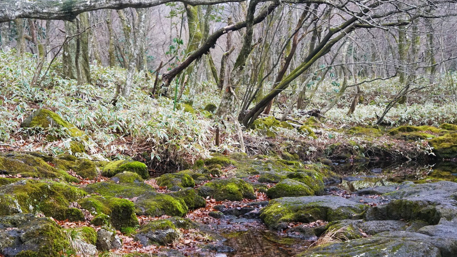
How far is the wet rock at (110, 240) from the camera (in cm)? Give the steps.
Opposite edges: (95, 244), (121, 244)
Actual span ≈ 30.3 cm
Span in pixels = 121 − 95 = 26 px
Focal length ≈ 400 px
Distance from the camera = focal length × actual span ÷ span in pixels = 400 × 30.3 ÷ 26 = 466.2 cm
